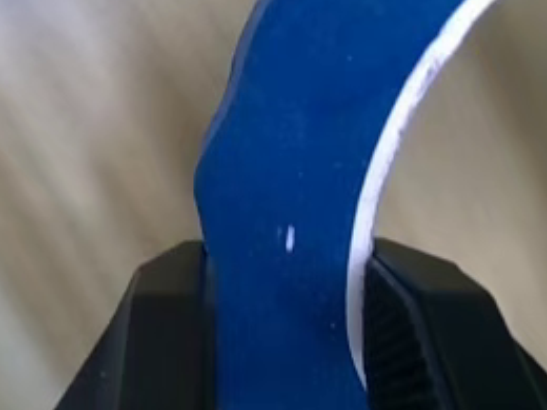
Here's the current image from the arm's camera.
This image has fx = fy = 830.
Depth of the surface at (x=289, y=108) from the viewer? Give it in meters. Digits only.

0.097

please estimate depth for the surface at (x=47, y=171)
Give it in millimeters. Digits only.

142

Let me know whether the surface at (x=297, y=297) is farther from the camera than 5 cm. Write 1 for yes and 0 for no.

1

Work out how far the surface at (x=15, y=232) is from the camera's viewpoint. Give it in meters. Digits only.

0.142

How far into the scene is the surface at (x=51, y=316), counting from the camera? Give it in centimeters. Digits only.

14.7

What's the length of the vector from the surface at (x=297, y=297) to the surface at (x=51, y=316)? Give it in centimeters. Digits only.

6.4

